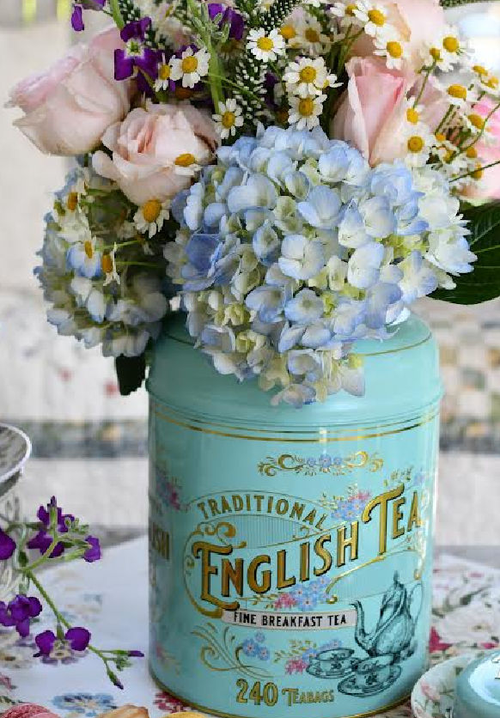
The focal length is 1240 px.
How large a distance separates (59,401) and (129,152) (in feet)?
3.75

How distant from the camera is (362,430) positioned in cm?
67

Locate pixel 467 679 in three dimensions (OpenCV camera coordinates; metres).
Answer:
(0.12, 0.18, 0.69)

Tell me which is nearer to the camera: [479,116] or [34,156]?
[479,116]

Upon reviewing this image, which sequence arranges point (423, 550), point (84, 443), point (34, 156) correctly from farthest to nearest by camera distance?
point (34, 156) > point (84, 443) > point (423, 550)

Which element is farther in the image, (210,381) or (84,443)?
(84,443)

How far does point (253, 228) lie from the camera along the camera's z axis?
0.61m

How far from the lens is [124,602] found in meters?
0.90

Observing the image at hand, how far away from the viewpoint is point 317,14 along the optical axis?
68 centimetres

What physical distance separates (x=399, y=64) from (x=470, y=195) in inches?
4.6

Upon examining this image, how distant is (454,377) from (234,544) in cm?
111

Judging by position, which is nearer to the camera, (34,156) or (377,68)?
(377,68)

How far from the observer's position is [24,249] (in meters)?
2.33

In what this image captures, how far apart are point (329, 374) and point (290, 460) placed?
63 millimetres

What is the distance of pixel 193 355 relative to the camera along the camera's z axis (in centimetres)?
68

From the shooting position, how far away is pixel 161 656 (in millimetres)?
751

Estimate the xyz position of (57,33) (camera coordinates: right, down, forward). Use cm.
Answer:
(-37, -63, 238)

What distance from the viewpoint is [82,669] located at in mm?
789

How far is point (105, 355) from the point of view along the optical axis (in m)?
0.73

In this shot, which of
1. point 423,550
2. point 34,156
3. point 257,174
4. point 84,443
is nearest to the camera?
point 257,174

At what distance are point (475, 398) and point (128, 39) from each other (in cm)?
118

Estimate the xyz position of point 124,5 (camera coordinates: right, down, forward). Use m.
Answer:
(-0.07, -0.20, 0.69)

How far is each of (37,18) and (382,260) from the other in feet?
7.99
